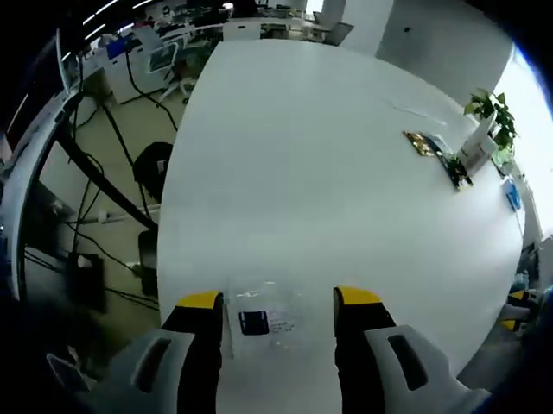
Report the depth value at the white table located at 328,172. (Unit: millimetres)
205 mm

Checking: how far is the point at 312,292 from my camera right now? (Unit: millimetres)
145 mm

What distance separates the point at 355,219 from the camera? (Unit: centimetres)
18.1 cm

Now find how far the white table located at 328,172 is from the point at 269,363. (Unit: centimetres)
20.6 cm

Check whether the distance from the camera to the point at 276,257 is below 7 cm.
no

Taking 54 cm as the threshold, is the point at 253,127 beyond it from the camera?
no

